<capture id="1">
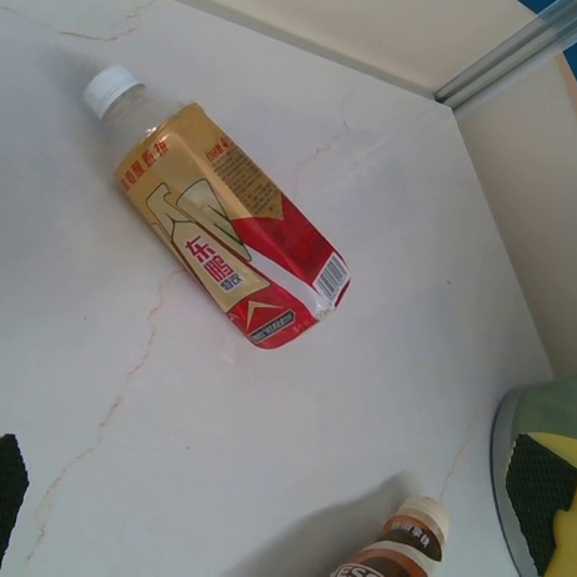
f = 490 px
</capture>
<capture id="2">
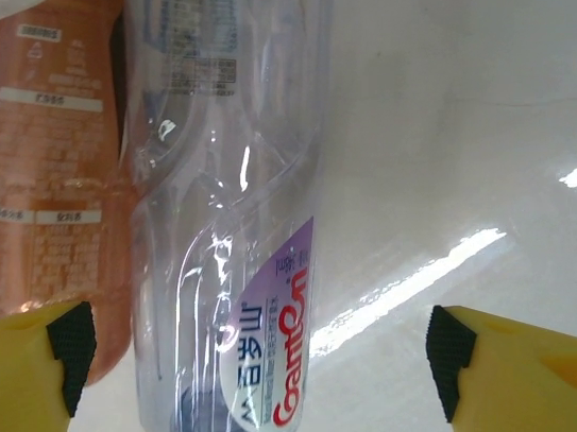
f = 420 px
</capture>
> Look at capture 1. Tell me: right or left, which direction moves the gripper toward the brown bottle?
right
